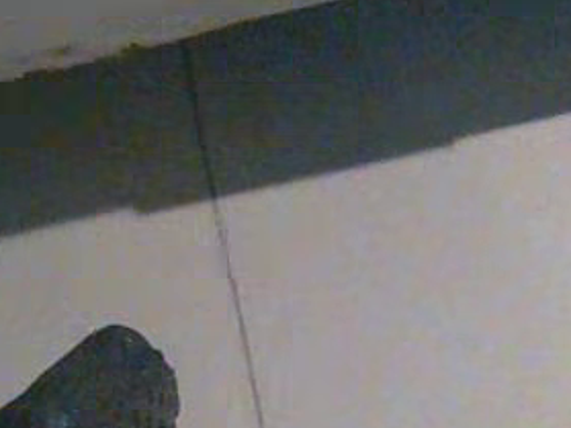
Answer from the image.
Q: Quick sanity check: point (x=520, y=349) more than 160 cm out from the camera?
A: No
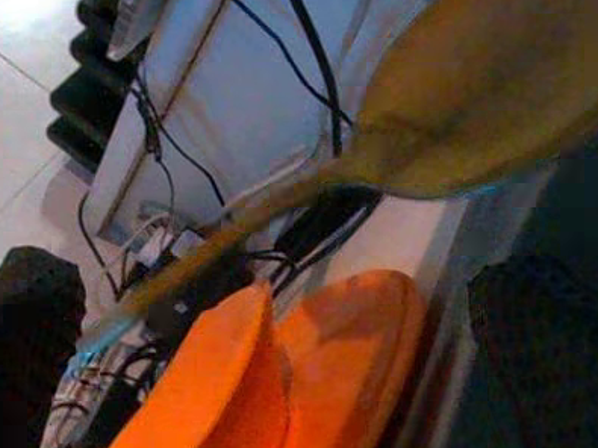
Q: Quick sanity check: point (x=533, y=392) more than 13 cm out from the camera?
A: No
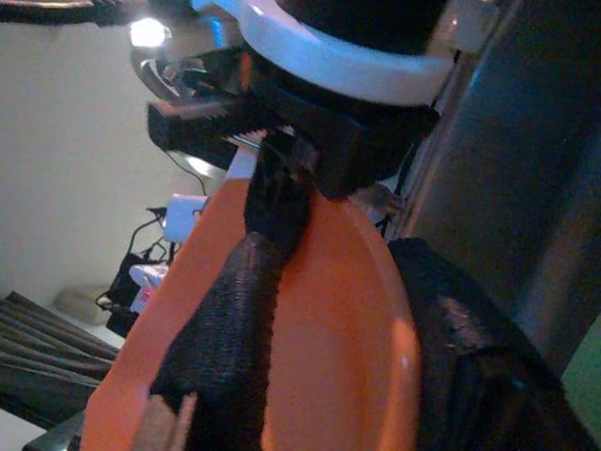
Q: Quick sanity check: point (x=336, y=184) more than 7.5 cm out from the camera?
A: Yes
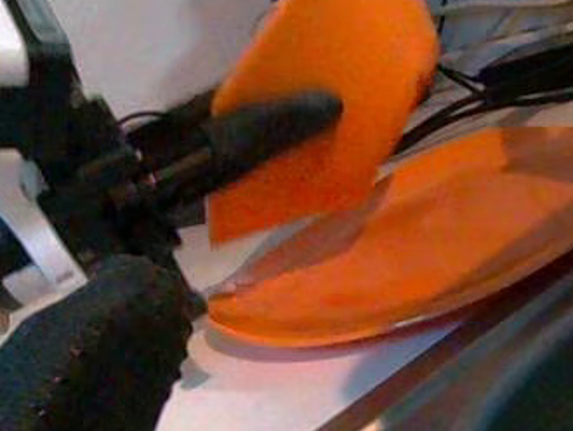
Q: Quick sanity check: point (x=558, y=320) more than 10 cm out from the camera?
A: Yes
